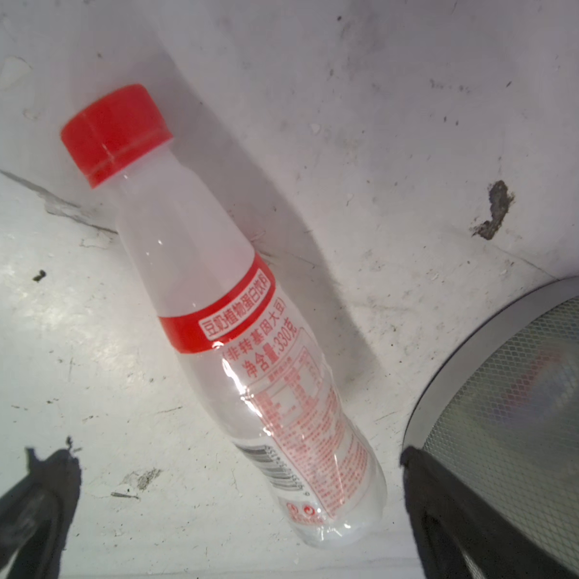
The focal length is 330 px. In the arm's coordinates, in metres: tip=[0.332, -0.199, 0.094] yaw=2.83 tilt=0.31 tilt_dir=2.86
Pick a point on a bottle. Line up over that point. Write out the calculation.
Bottle: at (252, 358)
Where the gripper would land: (224, 409)
Offset right in the picture ≈ 0.011 m
Offset up in the picture ≈ 0.018 m
Picture right, in the arm's axes = (cos(yaw), sin(yaw)) = (cos(2.83), sin(2.83)) = (-0.952, 0.307)
Picture up, in the arm's axes = (-sin(yaw), cos(yaw)) = (-0.307, -0.952)
Move = offset right × picture right + offset up × picture up = 0.011 × (-0.952, 0.307) + 0.018 × (-0.307, -0.952) = (-0.016, -0.014) m
Goal = tip + move = (0.332, -0.199) + (-0.016, -0.014) = (0.316, -0.213) m
Distance to move = √((-0.016)² + (-0.014)²) = 0.021 m
Lined up before moving (within 0.02 m)? 0.021 ≥ 0.02, so no
